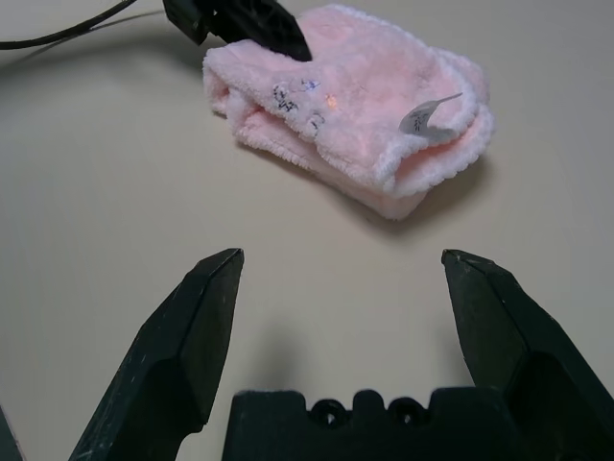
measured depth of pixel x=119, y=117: 244 millimetres
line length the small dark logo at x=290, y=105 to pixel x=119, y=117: 118 millimetres
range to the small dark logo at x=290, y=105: 210 millimetres
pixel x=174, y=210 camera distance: 195 millimetres
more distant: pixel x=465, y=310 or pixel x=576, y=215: pixel x=576, y=215
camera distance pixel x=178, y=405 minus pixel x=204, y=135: -155 millimetres
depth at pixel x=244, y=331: 155 millimetres
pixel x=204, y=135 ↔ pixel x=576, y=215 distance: 221 millimetres
